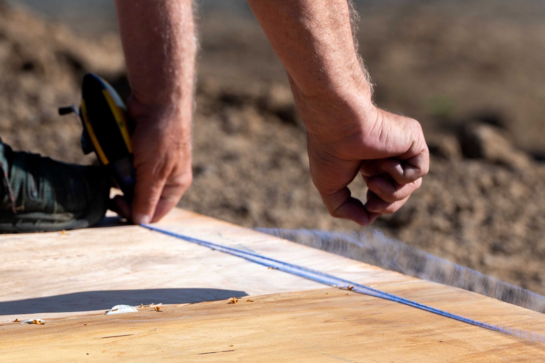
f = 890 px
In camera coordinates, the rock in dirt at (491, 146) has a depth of 149 centimeters.
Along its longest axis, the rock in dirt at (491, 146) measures 13 centimeters.
